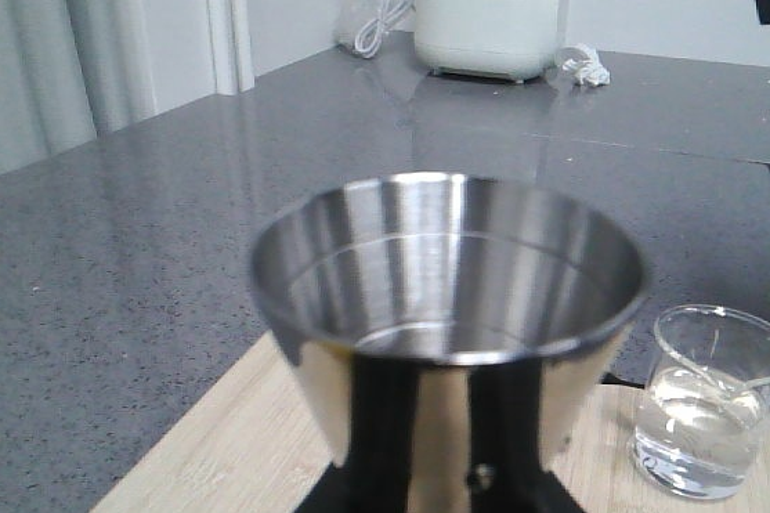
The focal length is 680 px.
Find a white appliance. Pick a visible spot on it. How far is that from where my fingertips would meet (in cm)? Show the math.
Where the fingertips would meet: at (436, 496), depth ≈ 11.6 cm
White appliance: at (508, 39), depth ≈ 93.3 cm
Ahead = object depth - fingertip depth = 93.3 - 11.6 = 81.7 cm
Right of the fingertips ≈ 9.4 cm
Down from the fingertips ≈ -39.2 cm
Total distance = sqrt(ahead^2 + right^2 + down^2) = sqrt(81.7^2 + 9.4^2 + (-39.2)^2) = 91.1 cm
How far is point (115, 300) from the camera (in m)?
0.401
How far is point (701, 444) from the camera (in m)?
0.257
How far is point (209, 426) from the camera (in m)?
0.285
